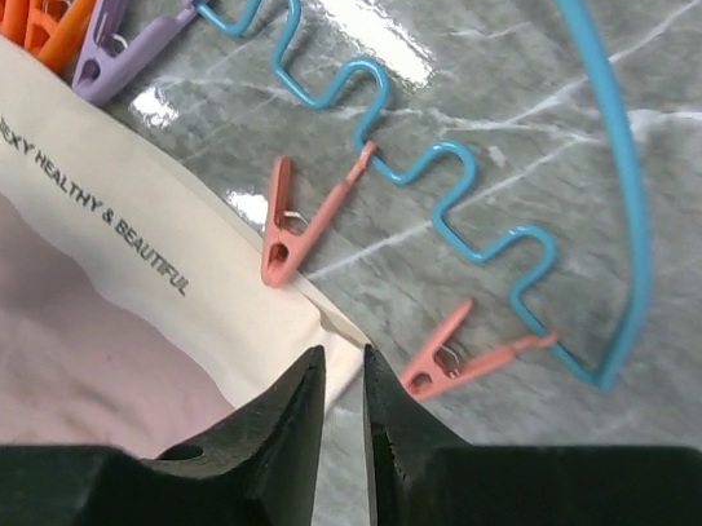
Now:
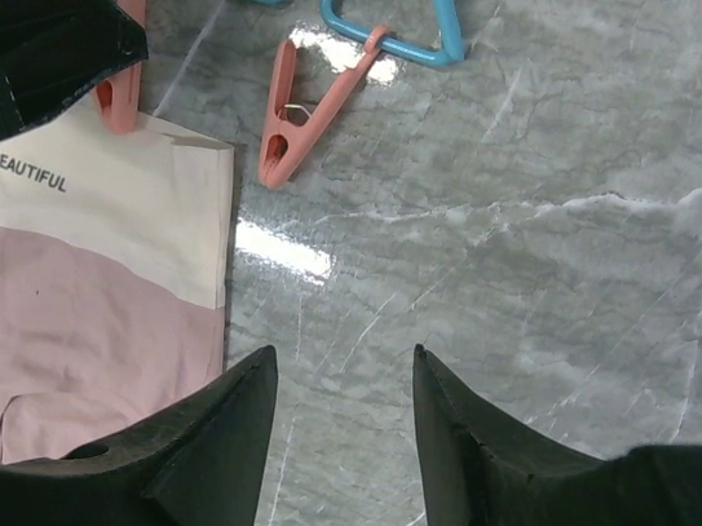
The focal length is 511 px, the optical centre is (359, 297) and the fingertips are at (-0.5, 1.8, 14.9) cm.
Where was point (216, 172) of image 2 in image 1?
[347, 363]
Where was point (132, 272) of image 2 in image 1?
[218, 387]
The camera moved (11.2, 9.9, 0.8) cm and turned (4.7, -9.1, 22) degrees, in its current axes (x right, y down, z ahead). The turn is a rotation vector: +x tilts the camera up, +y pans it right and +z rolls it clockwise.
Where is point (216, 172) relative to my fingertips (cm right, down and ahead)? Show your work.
Same point in image 1: (347, 363)
Lens distortion: small
With the camera's turn undone = (347, 363) rotated by (-4.7, 9.1, -22) degrees = (462, 390)
Disparity in x = 462 - 216 = 246 px
Pixels from centre = 462 - 359 = 103 px
Depth = (focal length · move right - pixels from centre · move ahead) / disparity = (511 · 11.2 - 103 · 0.8) / 246 = (5723.2 - 82.4) / 246 = 5640.8 / 246 = 22.9 cm
Right of the camera = (x - centre x) · depth / focal length = (216 - 359) · 22.9 / 511 = -6.4 cm
Down from the camera = (y - centre y) · depth / focal length = (172 - 297) · 22.9 / 511 = -5.6 cm
Offset = (right, down, depth) - fingertips = (-6.4, -5.6, 22.9) - (-0.5, 1.8, 14.9) = (-5.9, -7.4, 8.0) cm
Would closing now pinch that exact spot? no
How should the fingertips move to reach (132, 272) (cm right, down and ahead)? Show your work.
Same point in image 1: (218, 387)
Lens distortion: small
With the camera's turn undone = (218, 387) rotated by (-4.7, 9.1, -22) degrees = (350, 458)
Disparity in x = 350 - 132 = 218 px
Pixels from centre = 350 - 359 = -9 px
Depth = (focal length · move right - pixels from centre · move ahead) / disparity = (511 · 11.2 - (-9) · 0.8) / 218 = (5723.2 - (-7.2)) / 218 = 5730.4 / 218 = 26.3 cm
Right of the camera = (x - centre x) · depth / focal length = (132 - 359) · 26.3 / 511 = -11.7 cm
Down from the camera = (y - centre y) · depth / focal length = (272 - 297) · 26.3 / 511 = -1.3 cm
Offset = (right, down, depth) - fingertips = (-11.7, -1.3, 26.3) - (-0.5, 1.8, 14.9) = (-11.2, -3.1, 11.4) cm
Would closing now pinch that exact spot? no
